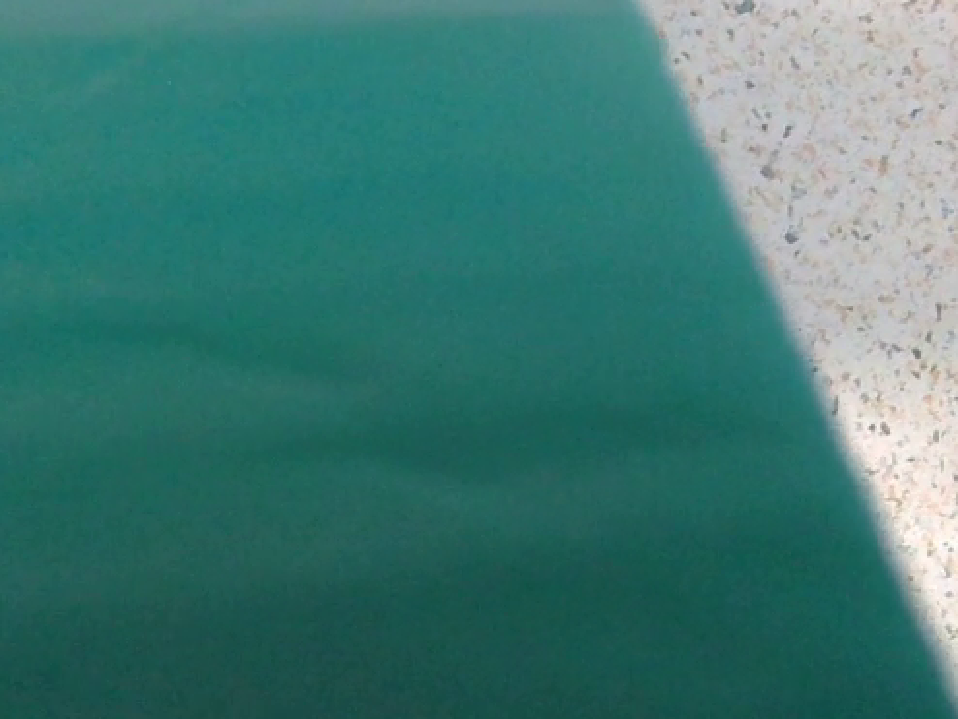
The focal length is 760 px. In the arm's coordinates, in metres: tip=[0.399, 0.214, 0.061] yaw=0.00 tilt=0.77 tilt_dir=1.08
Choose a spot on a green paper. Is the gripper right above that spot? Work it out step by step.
Green paper: at (328, 369)
Going straight down, the gripper lands at: (380, 524)
Error right in the picture: about -0.010 m
Error up in the picture: about 0.027 m
Picture right, in the arm's axes = (cos(yaw), sin(yaw)) = (cos(0.00), sin(0.00)) = (1.000, 0.000)
Picture up, in the arm's axes = (-sin(yaw), cos(yaw)) = (0.000, 1.000)
Move = error right * picture right + error up * picture up = -0.010 * (1.000, 0.000) + 0.027 * (0.000, 1.000) = (-0.010, 0.027) m
New position = tip + move = (0.399, 0.214) + (-0.010, 0.027) = (0.389, 0.241) m
Length of the move = sqrt((-0.010)^2 + 0.027^2) = 0.029 m
Lined up (within 0.02 m)? 0.029 >= 0.02, so no
